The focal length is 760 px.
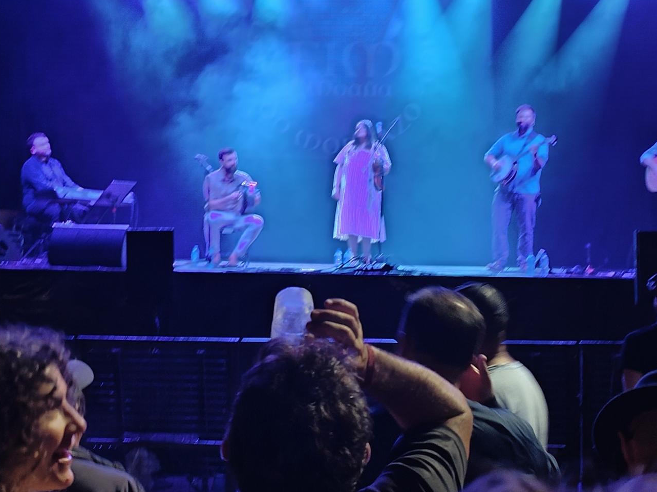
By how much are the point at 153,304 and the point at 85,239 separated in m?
0.96

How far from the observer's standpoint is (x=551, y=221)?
11672mm

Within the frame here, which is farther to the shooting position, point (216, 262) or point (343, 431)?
point (216, 262)

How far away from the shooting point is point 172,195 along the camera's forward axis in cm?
1187

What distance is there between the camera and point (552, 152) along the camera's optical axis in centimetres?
1162

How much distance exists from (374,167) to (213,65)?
360cm

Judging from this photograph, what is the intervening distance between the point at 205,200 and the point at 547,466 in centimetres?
839

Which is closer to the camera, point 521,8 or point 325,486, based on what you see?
point 325,486

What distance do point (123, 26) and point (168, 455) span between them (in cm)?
824

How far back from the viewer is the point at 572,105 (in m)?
11.6

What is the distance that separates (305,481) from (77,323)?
5375 mm

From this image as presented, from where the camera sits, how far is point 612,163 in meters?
11.6

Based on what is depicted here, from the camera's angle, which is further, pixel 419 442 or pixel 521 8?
pixel 521 8

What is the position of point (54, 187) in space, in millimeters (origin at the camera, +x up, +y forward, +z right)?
(723, 9256, -3372)

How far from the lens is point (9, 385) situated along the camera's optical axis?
129cm

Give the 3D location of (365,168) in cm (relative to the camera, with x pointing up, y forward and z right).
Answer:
(102, 990, 48)

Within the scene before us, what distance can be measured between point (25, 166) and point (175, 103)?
3139 millimetres

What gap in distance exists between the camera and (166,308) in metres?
6.25

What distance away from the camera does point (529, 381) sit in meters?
2.78

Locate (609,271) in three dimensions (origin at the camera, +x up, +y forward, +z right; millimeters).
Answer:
(-324, 9879, 3614)

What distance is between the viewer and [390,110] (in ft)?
38.5

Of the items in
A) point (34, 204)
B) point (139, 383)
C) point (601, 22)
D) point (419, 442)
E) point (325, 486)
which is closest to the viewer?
point (325, 486)

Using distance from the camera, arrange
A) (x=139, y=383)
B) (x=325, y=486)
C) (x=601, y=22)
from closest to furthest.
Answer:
1. (x=325, y=486)
2. (x=139, y=383)
3. (x=601, y=22)
